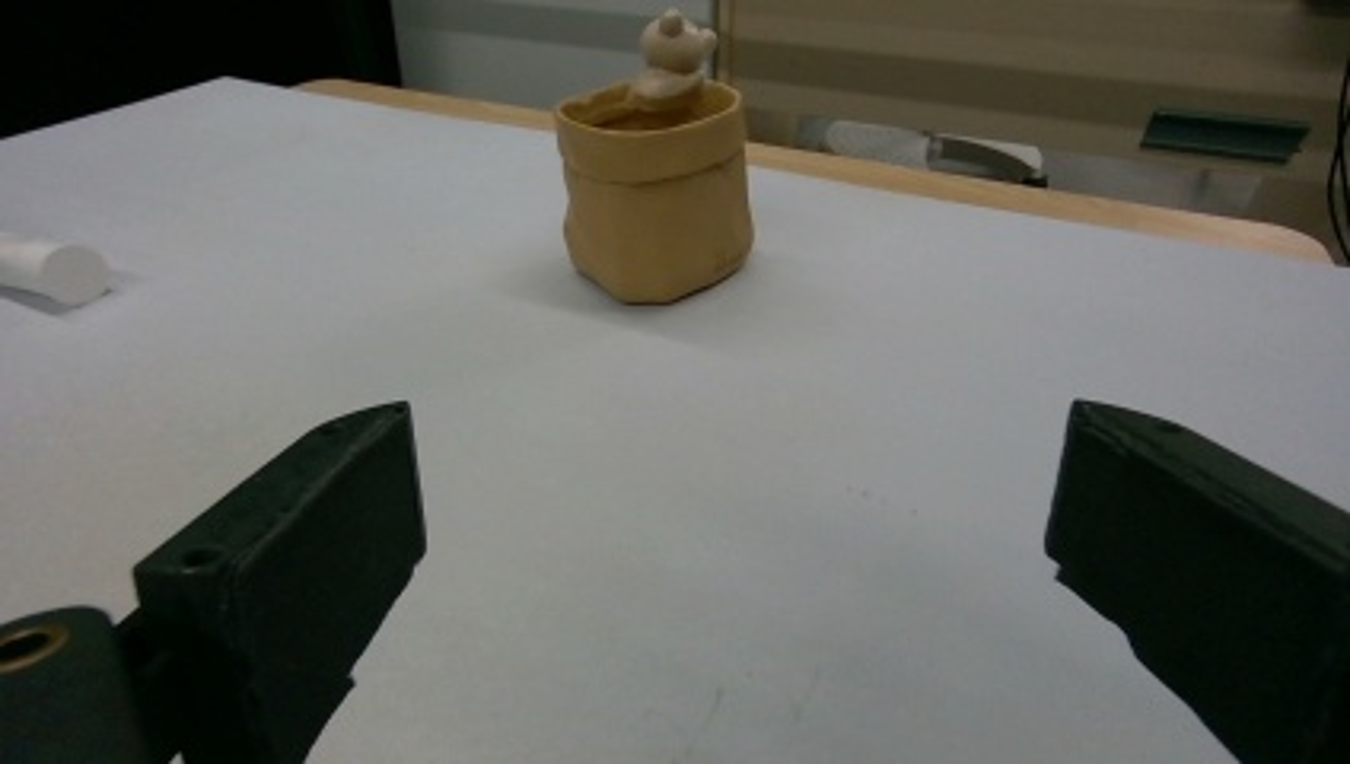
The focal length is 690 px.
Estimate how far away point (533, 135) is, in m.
0.47
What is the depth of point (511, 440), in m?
0.23
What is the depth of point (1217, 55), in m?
1.06
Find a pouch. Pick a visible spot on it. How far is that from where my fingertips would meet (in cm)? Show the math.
Where the fingertips would meet: at (728, 421), depth ≈ 11.2 cm
Pouch: at (657, 192), depth ≈ 26.3 cm
Ahead = object depth − fingertip depth = 26.3 − 11.2 = 15.1 cm
Right of the fingertips ≈ -1.5 cm
Down from the fingertips ≈ -7.8 cm
Total distance = √(ahead² + right² + down²) = √(15.1² + (-1.5)² + (-7.8)²) = 17.1 cm
